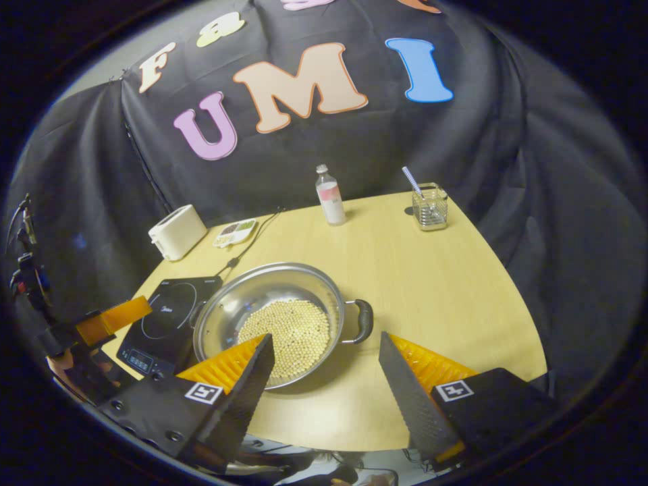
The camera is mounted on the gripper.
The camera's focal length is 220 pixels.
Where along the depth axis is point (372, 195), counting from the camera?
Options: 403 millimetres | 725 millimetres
725 millimetres
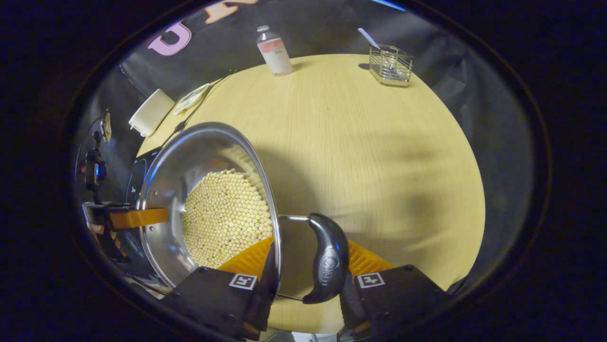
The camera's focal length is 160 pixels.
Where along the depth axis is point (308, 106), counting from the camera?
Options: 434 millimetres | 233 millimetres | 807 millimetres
233 millimetres
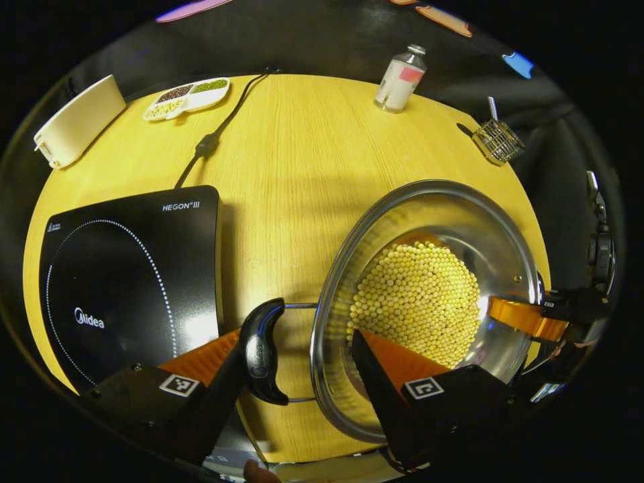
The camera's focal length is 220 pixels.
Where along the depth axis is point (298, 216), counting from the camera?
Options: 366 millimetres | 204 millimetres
204 millimetres
